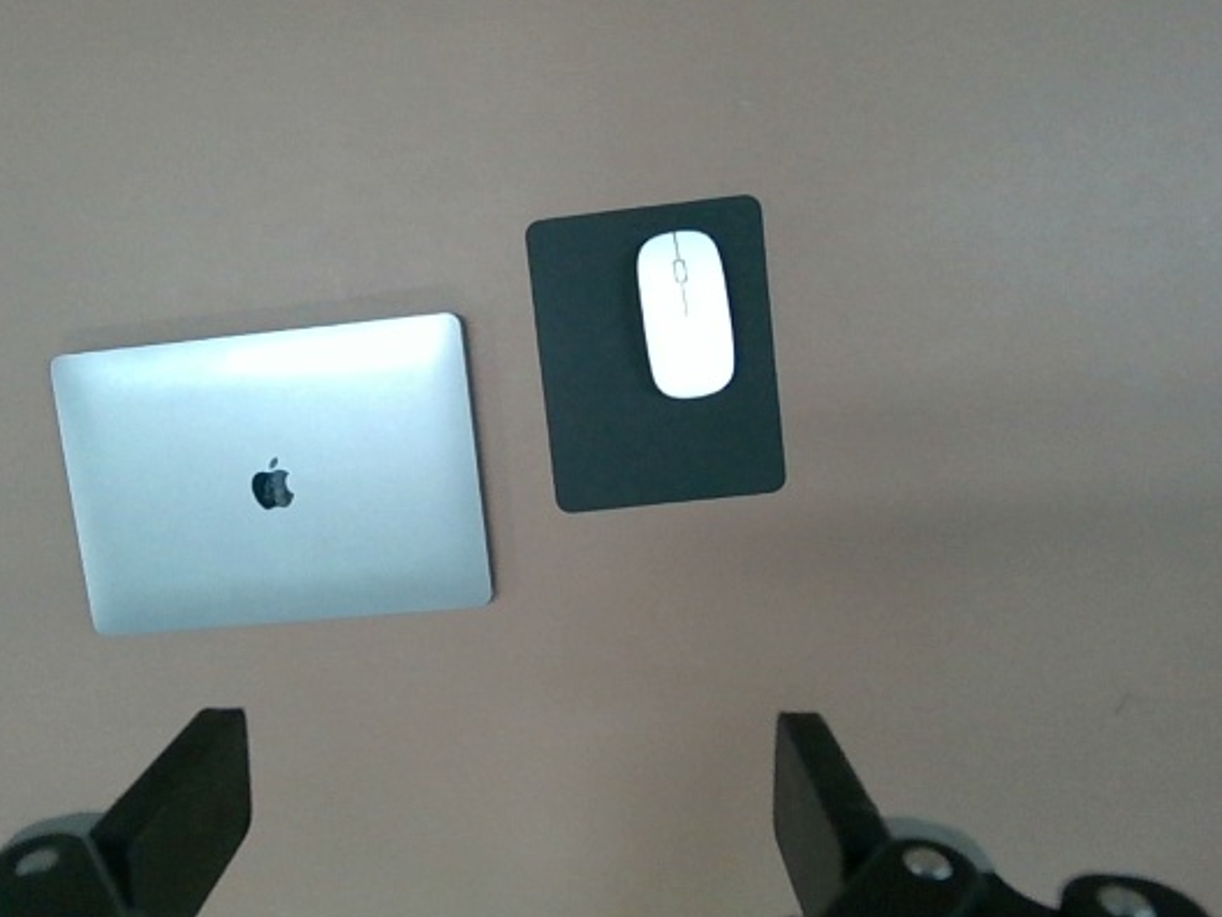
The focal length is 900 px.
Suppose a gust pushed the white mouse at (681,272) leftward in the camera's view. Would that bring it nearer to the silver laptop at (269,478) side to side? Answer: yes
If I push the silver laptop at (269,478) from its right side, will it move toward the centre or away from the centre of the photo? Answer: away from the centre
If y coordinates were measured upward from the bottom edge of the photo, which of the silver laptop at (269,478) or the white mouse at (681,272) would have the larger y? Answer: the white mouse
A case fits the white mouse at (681,272) snugly. Would there be room to spare if the silver laptop at (269,478) were put in it instead? Answer: no
